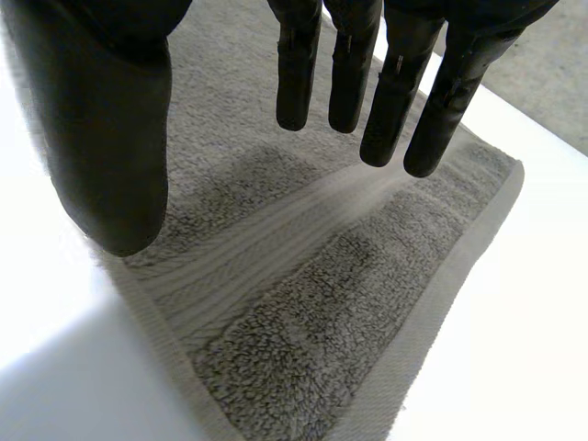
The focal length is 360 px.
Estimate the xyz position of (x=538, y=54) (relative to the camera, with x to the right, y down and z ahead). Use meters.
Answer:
(0.417, -0.274, 0.602)

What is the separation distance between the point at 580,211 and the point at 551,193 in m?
0.034

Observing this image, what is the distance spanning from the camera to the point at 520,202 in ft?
1.073

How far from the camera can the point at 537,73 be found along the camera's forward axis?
612mm

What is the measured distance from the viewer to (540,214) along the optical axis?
326 mm

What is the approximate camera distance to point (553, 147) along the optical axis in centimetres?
56.0

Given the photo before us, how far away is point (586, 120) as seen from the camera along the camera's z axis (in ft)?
1.967

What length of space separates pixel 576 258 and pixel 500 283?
0.400 ft

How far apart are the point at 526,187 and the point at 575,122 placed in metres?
0.372

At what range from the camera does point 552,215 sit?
33.8cm

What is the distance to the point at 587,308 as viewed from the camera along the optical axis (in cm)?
24.7

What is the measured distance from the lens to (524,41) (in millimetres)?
606

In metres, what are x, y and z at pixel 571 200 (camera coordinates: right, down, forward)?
(0.313, -0.019, 0.399)

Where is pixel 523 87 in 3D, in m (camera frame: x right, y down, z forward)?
(0.410, -0.229, 0.631)

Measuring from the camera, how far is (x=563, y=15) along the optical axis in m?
0.567
